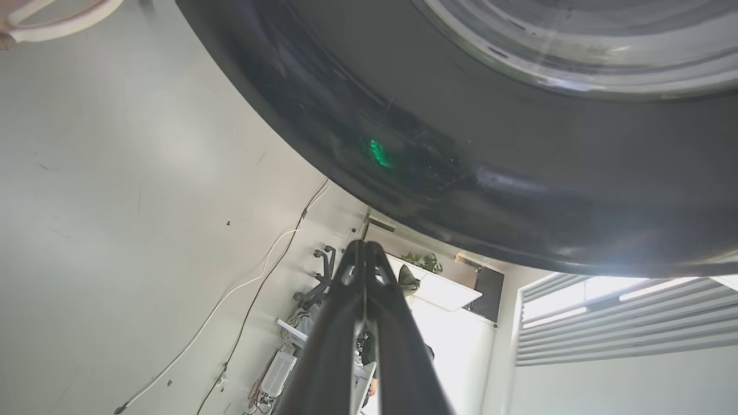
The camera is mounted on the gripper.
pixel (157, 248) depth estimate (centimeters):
57.9
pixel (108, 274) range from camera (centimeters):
48.1
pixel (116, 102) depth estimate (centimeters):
36.9
